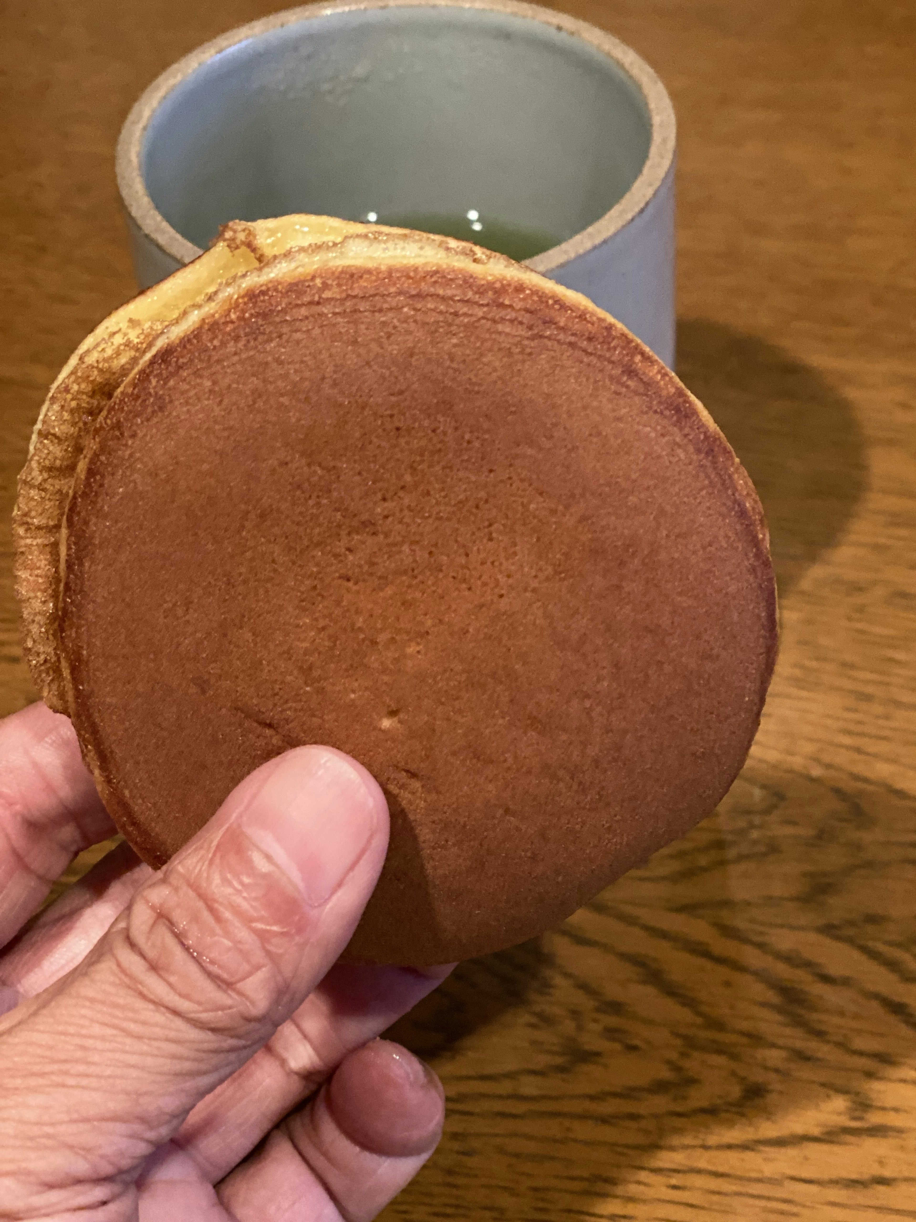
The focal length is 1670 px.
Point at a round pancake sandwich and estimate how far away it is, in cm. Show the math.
Location: (399, 571)
Edges: (58, 381), (741, 754)
Apparent size = √((741 − 58)² + (754 − 381)²) = 778 px
True size ≈ 9.2 cm
Depth = focal length × true size / apparent size = 1670 × 9.2 / 778 = 19.7 cm
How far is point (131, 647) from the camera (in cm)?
19.8
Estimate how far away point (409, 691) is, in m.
0.200
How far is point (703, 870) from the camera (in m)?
0.267
